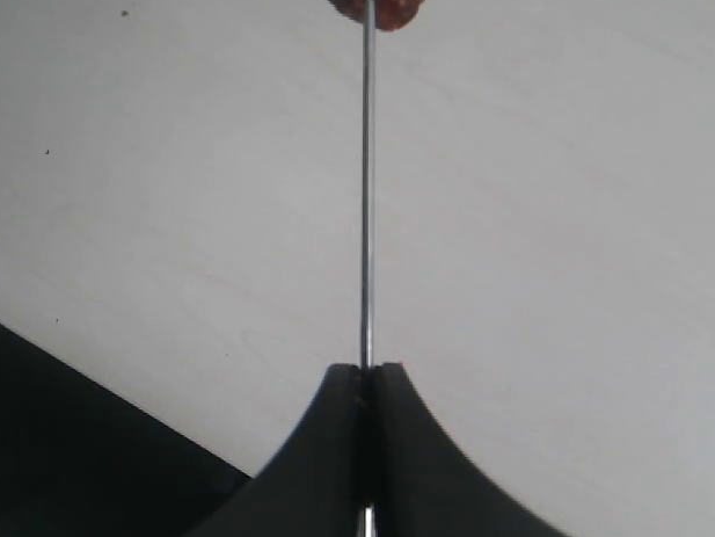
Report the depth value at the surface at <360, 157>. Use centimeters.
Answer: ~26.4 cm
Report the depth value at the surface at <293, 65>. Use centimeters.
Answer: ~26.6 cm
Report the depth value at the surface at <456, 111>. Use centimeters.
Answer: ~25.7 cm
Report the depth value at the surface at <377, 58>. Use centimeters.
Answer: ~26.1 cm
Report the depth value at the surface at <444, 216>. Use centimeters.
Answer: ~26.2 cm
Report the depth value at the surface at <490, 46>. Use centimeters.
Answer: ~25.3 cm
